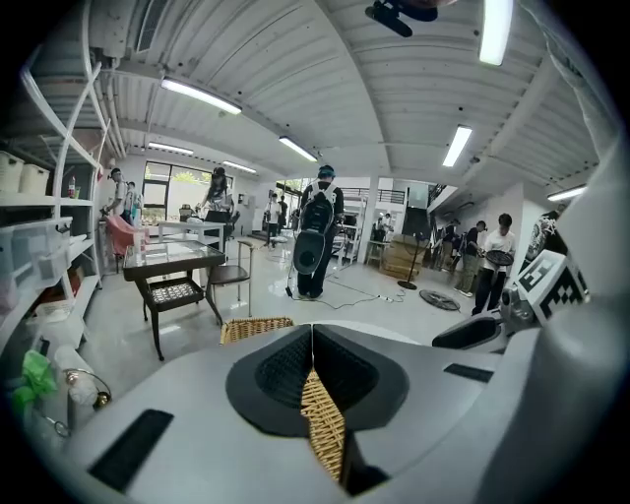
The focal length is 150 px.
what's the real distance the surface at (365,218) to the surface at (199,328)
Report lengths in m. No need to be exact.

Roughly 4.6 m in a straight line.

what's the real distance the surface at (370,291) to the surface at (330,137)
Report lengths in m. No need to be exact.

Roughly 3.4 m in a straight line.

what's the real distance the surface at (361,280) to the surface at (262,130)
Report lengths in m. No need to be exact.

Roughly 3.9 m in a straight line.

What's the depth of the surface at (361,280) in this frame? Report lengths in m. No need to be exact.

2.9 m, roughly.

Give me the depth of the surface at (199,328). Report lengths in m. No need to be exact.

About 1.1 m from the camera.

depth from camera for the surface at (370,291)
Report lengths in m. No need to be exact.

The depth is 2.4 m.

Between the surface at (330,137) and the surface at (365,218), what's closest to the camera?

Should be the surface at (330,137).

